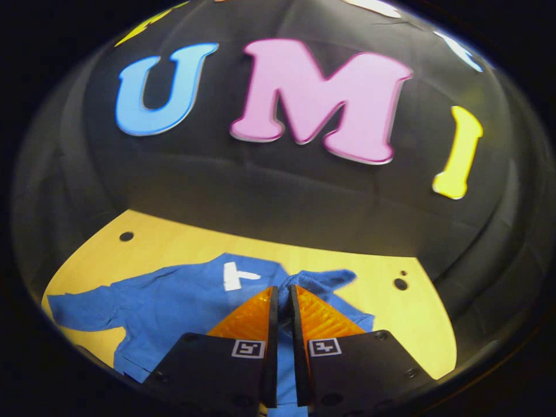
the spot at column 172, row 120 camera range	35.6 centimetres
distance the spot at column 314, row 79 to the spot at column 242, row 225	46.3 centimetres
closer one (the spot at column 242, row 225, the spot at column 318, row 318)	the spot at column 318, row 318
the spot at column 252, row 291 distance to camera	36.5 centimetres
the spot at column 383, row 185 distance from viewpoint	39.9 centimetres
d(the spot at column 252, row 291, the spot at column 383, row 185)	41.8 centimetres
